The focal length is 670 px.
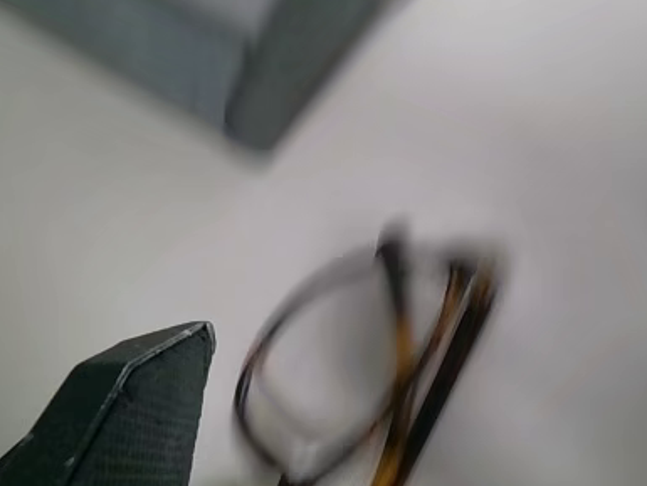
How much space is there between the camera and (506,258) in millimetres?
141

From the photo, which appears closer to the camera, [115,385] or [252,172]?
[115,385]

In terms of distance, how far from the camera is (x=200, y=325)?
0.099 m

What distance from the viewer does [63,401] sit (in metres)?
0.072

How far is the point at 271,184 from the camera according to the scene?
0.554 ft

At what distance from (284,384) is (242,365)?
0.037 ft

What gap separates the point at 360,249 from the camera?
0.153 m

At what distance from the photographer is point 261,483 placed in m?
0.138

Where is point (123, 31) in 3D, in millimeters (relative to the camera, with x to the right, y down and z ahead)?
(-58, -62, 205)

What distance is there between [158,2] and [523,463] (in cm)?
16.5

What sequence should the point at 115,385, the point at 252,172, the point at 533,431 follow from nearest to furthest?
the point at 115,385, the point at 533,431, the point at 252,172

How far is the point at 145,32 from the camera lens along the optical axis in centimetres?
20.2

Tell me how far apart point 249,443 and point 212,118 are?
87mm

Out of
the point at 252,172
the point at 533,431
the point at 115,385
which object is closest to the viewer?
the point at 115,385

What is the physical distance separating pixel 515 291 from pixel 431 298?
1.8 centimetres

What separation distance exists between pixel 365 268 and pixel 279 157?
0.131 ft

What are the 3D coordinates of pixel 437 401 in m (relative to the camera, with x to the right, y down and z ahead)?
(0.024, 0.033, 0.134)

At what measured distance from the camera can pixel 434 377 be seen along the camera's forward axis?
0.136 meters

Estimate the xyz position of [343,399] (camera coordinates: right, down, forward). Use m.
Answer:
(0.004, 0.033, 0.141)

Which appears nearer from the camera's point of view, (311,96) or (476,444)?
(476,444)

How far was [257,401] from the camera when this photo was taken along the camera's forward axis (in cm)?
14.6

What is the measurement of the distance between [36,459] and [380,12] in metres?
0.150
